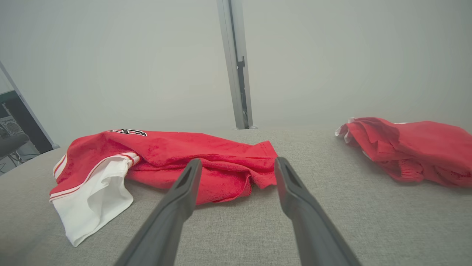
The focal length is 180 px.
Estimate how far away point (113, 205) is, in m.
0.242
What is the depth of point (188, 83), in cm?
67.6
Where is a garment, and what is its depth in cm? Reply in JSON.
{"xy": [146, 156], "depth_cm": 27.2}
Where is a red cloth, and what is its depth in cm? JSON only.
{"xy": [420, 150], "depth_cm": 19.1}
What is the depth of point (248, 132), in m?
0.411
